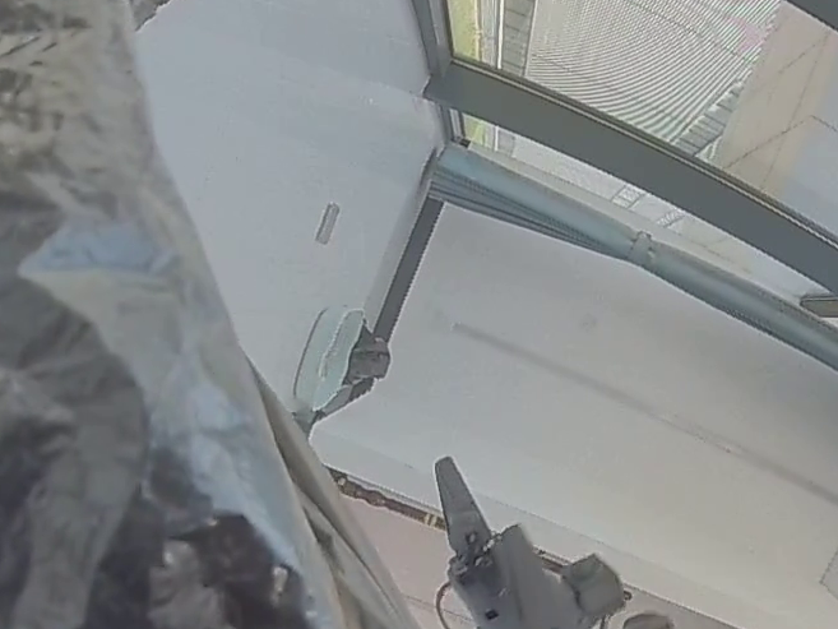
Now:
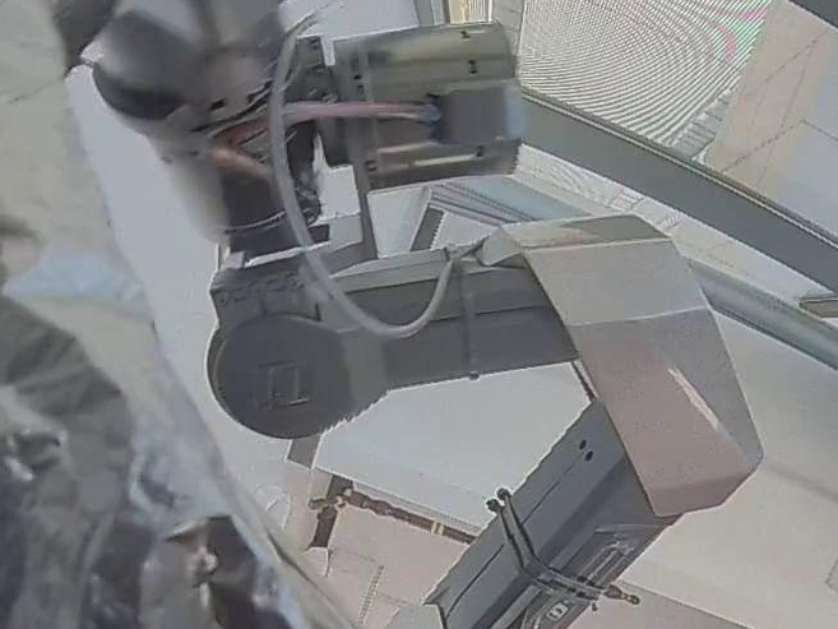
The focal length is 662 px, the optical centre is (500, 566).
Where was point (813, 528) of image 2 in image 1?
[808, 528]
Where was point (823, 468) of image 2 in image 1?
[820, 468]
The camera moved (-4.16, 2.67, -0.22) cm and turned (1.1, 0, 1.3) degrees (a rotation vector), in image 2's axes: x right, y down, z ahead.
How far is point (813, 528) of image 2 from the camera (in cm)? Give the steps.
In image 1: (808, 528)
Lens distortion: too large to triangulate
Depth ≈ 399.1 cm
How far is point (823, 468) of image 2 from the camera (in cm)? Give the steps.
In image 1: (820, 468)
Lens distortion: too large to triangulate
Depth ≈ 387.9 cm
